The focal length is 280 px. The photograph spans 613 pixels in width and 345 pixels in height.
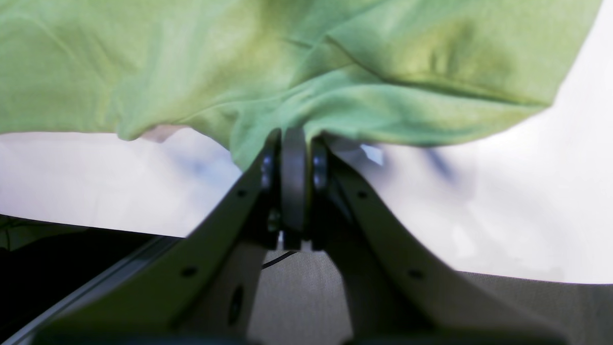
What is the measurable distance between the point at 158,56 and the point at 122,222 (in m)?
0.154

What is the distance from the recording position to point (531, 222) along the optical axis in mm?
135

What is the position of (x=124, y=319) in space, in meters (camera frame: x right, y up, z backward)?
(-0.030, -0.024, -0.044)

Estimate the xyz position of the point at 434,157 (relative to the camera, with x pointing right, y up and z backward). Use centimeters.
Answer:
(6.4, 0.8, -14.0)

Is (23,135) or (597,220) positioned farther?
(23,135)

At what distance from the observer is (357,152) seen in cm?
15.0

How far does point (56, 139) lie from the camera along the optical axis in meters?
0.223

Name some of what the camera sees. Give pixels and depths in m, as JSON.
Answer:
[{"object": "table", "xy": [522, 214], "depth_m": 0.136}, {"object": "t-shirt", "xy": [280, 57], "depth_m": 0.134}]

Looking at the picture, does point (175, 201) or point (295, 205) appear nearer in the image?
point (295, 205)

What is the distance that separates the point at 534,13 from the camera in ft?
0.341

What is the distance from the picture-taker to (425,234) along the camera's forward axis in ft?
0.504

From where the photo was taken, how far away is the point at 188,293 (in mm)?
51

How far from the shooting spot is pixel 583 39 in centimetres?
10.7

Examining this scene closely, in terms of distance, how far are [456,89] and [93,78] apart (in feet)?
0.672

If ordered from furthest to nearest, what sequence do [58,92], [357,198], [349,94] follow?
[58,92] → [349,94] → [357,198]

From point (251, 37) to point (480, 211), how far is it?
0.142m

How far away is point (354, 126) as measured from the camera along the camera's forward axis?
0.125 metres

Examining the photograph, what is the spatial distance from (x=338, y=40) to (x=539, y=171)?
0.109 meters
